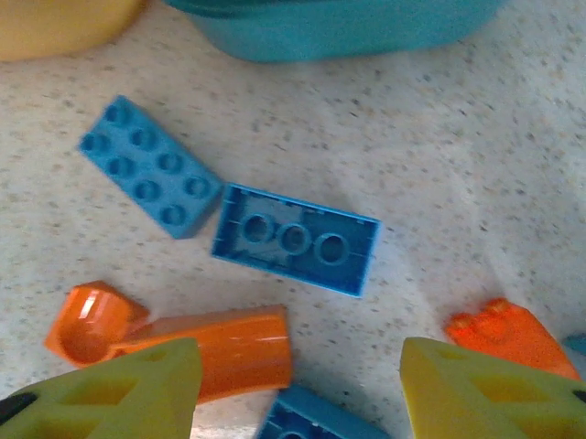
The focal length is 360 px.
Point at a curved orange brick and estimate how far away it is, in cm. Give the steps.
Location: (244, 354)
Opposite edges: (197, 316), (207, 400)
Apparent span = sqrt((207 - 197)^2 + (400 - 316)^2) = 85 px
True span: about 3.6 cm
Depth = focal length * true span / apparent span = 360 * 3.6 / 85 = 15.2 cm
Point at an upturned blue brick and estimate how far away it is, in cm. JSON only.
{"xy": [295, 240], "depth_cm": 14.7}
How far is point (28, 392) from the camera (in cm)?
6.4
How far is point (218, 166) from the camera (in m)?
0.171
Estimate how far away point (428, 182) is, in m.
0.160
